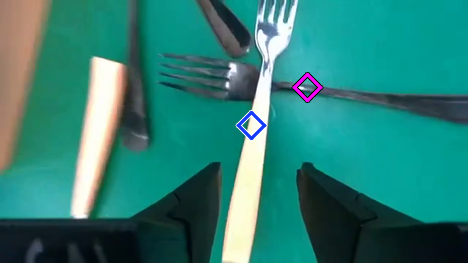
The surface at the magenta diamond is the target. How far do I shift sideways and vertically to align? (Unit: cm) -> Right: 3.6 centimetres / up: 2.9 centimetres
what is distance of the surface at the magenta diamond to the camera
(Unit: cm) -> 15.5 centimetres
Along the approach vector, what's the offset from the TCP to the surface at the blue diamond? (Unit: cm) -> 4.8 centimetres
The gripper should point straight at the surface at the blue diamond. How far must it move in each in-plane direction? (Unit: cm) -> Left: 0.0 centimetres / up: 0.7 centimetres
